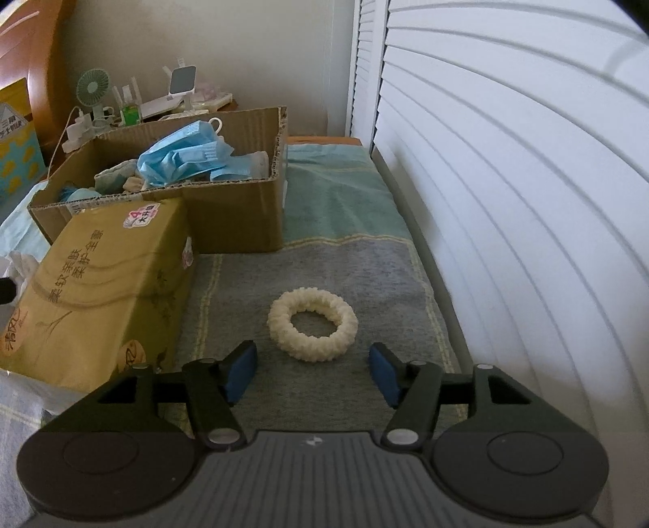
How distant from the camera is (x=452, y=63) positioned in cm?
16.0

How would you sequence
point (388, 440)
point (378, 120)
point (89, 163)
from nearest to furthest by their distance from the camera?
point (388, 440) → point (89, 163) → point (378, 120)

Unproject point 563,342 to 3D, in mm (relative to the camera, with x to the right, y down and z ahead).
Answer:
(105, 27, 93)

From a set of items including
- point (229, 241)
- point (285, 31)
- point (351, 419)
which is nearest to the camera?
point (351, 419)

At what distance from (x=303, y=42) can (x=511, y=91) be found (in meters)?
0.782

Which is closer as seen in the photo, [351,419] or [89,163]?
[351,419]

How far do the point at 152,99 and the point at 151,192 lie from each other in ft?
2.734

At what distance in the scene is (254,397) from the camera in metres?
0.142

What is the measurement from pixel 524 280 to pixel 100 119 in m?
0.872

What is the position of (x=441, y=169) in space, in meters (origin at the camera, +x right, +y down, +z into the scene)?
(0.097, -0.083, 0.207)

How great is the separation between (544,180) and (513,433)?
4.40 inches

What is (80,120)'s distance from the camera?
55.8cm

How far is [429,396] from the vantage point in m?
0.074

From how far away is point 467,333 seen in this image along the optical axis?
0.177 metres

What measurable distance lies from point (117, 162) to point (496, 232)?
361 mm

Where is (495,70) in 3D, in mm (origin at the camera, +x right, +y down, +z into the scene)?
(102, -117, 117)

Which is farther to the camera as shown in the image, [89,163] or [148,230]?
[89,163]

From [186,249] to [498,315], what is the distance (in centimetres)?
19.2

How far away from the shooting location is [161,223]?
15.1 cm

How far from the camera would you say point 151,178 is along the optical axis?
219mm

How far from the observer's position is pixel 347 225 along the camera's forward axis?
234 millimetres

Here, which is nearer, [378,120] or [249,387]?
[249,387]

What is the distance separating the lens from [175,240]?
0.163 metres
